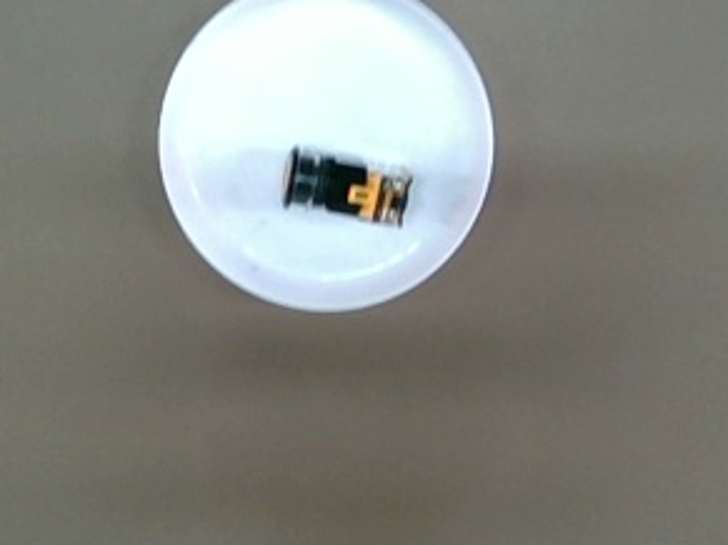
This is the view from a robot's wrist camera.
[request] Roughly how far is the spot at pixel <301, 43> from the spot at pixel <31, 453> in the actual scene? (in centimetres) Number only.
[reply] 30.4
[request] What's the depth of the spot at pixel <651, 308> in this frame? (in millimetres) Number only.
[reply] 579
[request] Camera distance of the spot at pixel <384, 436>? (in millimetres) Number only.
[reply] 600
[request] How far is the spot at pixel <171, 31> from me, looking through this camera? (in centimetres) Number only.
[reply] 53.4
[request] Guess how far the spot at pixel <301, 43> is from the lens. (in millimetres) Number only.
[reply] 531
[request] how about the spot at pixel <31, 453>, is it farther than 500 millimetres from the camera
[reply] yes
